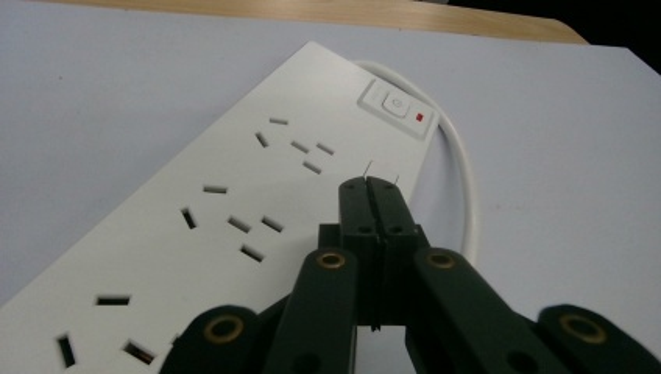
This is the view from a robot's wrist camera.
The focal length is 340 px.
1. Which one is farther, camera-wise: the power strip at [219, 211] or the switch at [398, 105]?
The switch is further away.
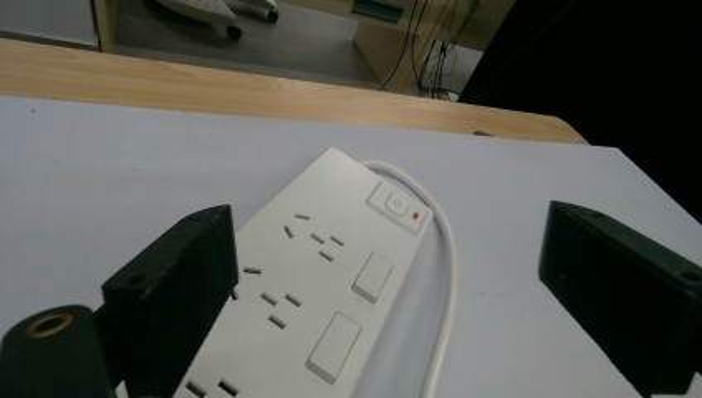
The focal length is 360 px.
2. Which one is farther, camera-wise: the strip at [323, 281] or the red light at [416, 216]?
The red light is further away.
